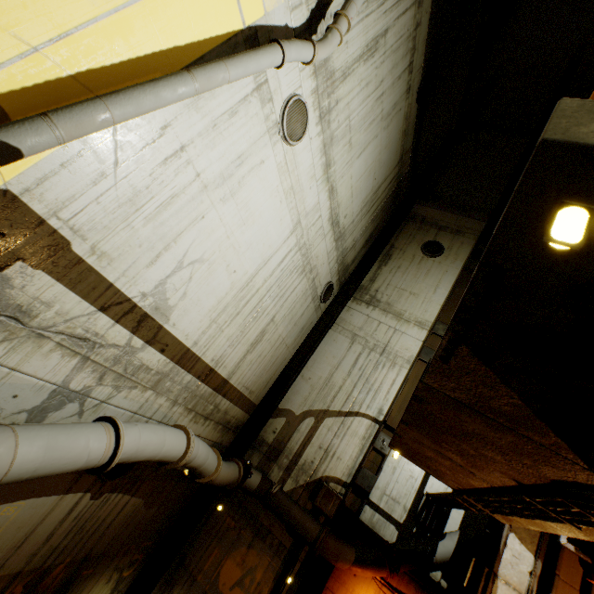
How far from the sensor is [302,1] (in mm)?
4594

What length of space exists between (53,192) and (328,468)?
27.7ft

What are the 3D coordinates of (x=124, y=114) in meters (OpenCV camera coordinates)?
(-1.64, -1.74, 2.83)

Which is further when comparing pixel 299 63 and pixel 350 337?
pixel 350 337

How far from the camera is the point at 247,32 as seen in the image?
4.07 m

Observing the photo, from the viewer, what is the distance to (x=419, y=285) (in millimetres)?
10812

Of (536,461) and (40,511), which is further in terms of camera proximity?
(40,511)

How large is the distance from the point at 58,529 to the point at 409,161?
1420 centimetres

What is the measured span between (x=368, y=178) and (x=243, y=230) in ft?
17.7

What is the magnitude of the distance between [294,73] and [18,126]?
4.26 metres

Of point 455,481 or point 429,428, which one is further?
point 455,481

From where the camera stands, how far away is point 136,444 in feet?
12.5

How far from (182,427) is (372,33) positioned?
8.73m

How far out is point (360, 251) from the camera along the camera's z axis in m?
11.3

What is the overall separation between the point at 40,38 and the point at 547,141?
3.84 meters

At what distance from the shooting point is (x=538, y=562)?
4.66 meters

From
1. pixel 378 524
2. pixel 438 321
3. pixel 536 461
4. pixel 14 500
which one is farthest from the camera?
pixel 438 321

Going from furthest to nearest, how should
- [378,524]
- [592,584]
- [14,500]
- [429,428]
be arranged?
1. [378,524]
2. [592,584]
3. [14,500]
4. [429,428]

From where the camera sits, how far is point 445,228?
12.0m

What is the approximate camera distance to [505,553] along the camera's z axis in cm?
482

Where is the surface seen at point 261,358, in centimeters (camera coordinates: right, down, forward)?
(-99, 171, 824)

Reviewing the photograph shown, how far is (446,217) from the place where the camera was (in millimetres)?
12328

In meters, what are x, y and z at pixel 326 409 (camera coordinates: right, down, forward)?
(0.89, 3.43, 9.05)
